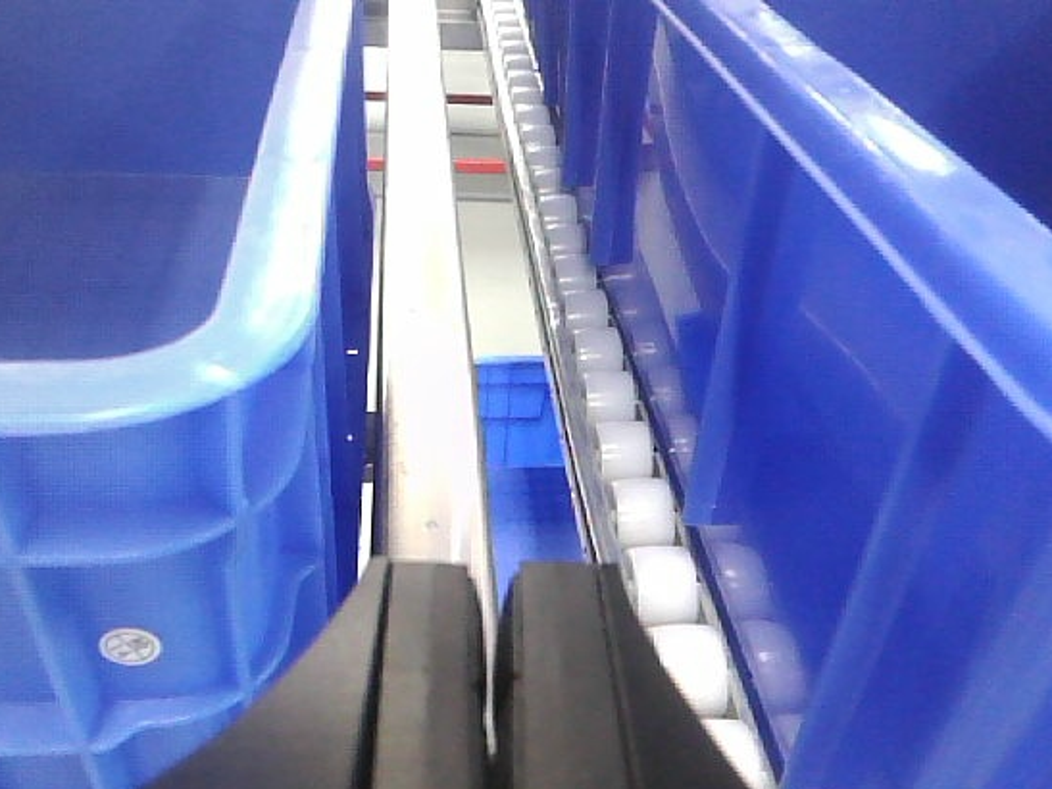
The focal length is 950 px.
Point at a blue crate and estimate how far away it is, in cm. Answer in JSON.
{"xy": [100, 385], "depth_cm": 13.0}
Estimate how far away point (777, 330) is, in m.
0.249
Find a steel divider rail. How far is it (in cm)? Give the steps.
Location: (429, 368)
Edges: (381, 333), (468, 325)
Size in pixels = √((468 - 381)² + (333 - 325)²) = 87 px
Physical size ≈ 3.6 cm
Depth = focal length · physical size / size in pixels = 950 · 3.6 / 87 = 39.3 cm
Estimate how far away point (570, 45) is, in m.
0.513
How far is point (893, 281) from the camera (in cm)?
18.2
